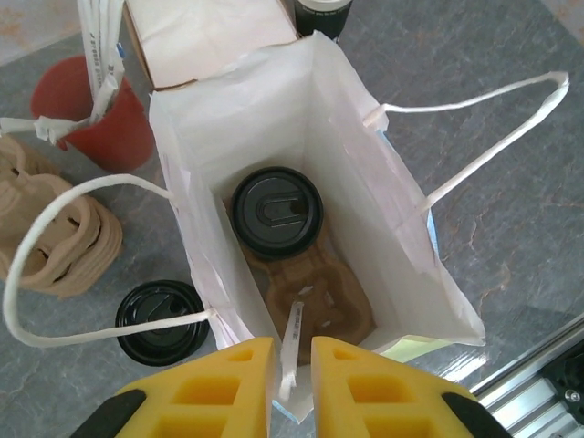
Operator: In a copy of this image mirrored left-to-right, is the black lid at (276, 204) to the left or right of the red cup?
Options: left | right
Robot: left
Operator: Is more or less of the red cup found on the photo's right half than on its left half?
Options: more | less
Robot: less
